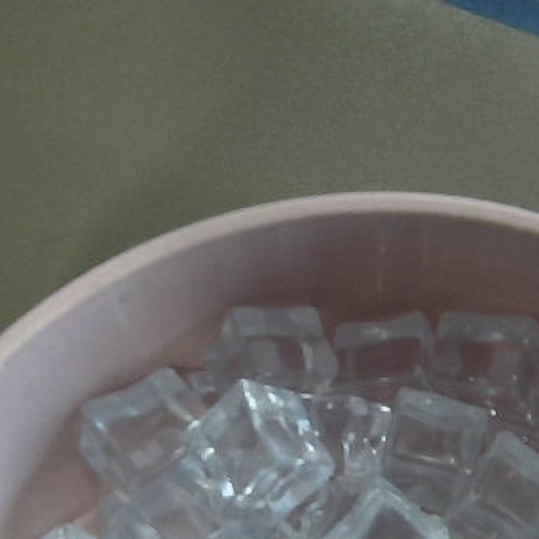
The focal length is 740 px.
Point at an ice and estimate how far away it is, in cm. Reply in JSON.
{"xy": [267, 344], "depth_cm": 17.4}
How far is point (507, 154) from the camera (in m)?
0.226
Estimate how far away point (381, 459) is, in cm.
17.3
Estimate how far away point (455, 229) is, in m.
0.134
